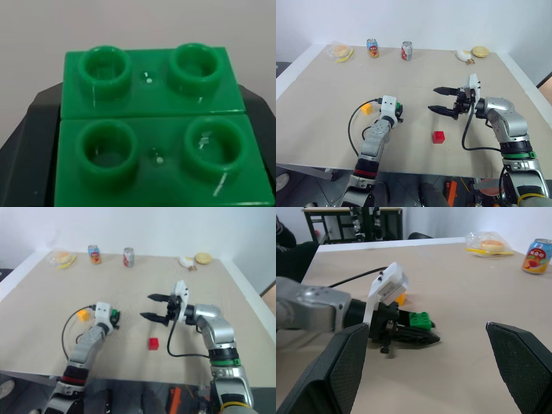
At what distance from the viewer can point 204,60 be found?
7.4 centimetres

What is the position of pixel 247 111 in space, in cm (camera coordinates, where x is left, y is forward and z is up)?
(-2.2, 7.6, -0.1)

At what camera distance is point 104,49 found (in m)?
0.07

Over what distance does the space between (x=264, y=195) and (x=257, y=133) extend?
0.01m

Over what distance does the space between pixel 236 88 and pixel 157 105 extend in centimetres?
1.7

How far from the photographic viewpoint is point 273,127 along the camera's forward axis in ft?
0.24

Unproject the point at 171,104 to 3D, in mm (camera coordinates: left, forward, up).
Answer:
(-6, 70, 0)

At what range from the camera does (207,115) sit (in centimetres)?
7.0

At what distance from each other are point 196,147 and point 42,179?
27mm

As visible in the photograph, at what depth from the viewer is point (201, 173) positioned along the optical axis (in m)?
0.06

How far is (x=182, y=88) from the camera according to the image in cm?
7.1

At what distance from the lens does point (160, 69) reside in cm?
7.5

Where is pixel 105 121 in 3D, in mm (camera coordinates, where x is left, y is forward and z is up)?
(6, 62, -3)

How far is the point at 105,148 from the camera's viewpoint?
6.5 cm

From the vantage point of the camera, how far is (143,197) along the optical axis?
0.06m
